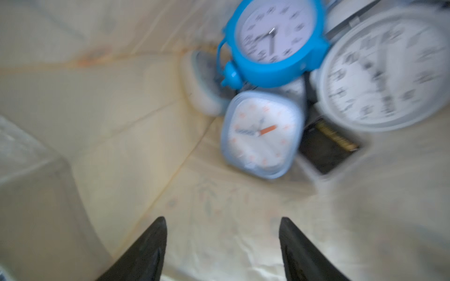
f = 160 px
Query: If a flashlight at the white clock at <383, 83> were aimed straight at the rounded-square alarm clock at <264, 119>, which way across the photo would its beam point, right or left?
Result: Left.
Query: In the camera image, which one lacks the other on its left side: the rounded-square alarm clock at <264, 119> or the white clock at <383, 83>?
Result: The rounded-square alarm clock.
